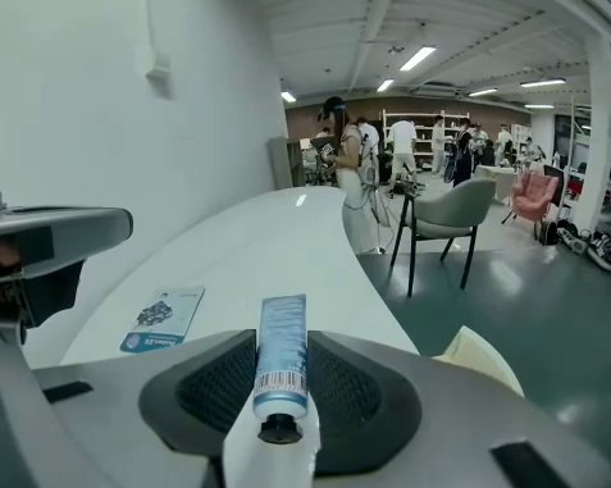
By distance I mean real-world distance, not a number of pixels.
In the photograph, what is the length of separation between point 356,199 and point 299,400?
5.601 feet

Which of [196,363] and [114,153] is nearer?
[196,363]

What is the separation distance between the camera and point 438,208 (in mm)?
903

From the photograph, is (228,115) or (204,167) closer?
(204,167)

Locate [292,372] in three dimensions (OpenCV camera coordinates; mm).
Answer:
(-5, 67, 92)

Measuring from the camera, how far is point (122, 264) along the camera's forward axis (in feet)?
1.211

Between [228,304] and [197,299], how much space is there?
2.46 inches

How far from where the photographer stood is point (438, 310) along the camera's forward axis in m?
1.077

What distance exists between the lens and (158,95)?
0.416m

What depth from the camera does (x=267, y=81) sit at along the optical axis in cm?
137.7

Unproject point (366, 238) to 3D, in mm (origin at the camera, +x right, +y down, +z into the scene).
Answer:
(604, -47, 1888)

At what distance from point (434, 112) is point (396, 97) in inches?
46.96

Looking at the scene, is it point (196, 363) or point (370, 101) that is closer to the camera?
point (196, 363)

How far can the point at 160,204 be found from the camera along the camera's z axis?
49.3 cm

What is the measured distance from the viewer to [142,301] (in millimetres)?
296

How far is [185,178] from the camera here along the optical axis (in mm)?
589

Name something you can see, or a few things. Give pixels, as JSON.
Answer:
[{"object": "drawer", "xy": [478, 356]}]

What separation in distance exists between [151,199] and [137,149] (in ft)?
0.496
